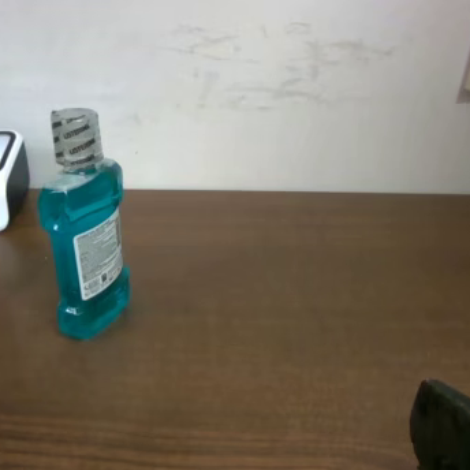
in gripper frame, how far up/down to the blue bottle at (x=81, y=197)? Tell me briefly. You'd move 28 millimeters down.
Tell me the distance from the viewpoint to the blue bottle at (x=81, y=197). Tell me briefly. I'd say 301 millimeters.
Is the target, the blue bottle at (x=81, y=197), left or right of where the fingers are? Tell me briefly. My answer: left.
